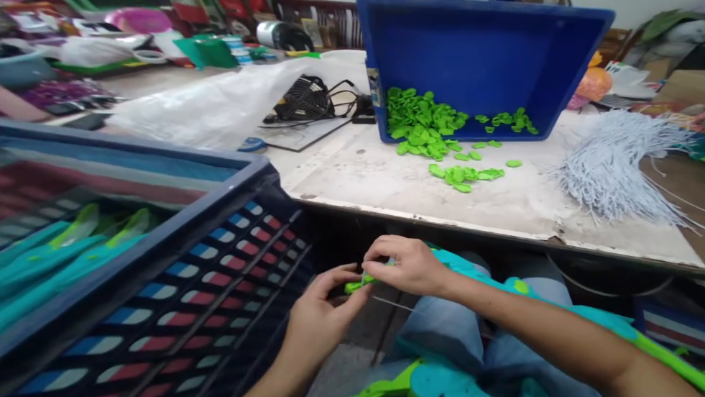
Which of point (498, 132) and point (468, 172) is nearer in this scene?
point (468, 172)

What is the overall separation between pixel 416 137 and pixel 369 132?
155 millimetres

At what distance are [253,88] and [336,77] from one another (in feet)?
0.648

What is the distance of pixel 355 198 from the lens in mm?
485

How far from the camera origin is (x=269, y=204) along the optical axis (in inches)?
17.79

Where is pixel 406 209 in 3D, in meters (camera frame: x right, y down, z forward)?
(0.103, 0.028, 0.433)

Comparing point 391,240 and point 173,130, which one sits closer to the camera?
point 391,240

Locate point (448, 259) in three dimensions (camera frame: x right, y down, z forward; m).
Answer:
(0.171, 0.149, 0.393)

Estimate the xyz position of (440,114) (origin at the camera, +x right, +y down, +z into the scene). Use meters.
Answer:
(0.234, -0.307, 0.578)

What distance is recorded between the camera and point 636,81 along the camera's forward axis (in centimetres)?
85.1

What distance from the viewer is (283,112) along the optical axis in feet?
2.408

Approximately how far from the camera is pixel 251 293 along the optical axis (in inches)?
18.98

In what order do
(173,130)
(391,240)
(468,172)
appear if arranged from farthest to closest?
(173,130) → (468,172) → (391,240)

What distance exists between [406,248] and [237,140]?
0.532 metres

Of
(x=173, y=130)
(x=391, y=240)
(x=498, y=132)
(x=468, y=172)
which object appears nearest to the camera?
(x=391, y=240)

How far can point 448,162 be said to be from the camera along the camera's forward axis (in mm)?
499

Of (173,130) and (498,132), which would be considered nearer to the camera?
(498,132)

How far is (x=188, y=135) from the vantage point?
2.073 feet

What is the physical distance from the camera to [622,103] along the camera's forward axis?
1.728 feet

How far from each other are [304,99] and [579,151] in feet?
2.480

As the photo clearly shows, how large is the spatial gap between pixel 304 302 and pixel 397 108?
0.597 meters

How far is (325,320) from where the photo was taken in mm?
268

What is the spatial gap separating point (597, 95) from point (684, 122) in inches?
10.04
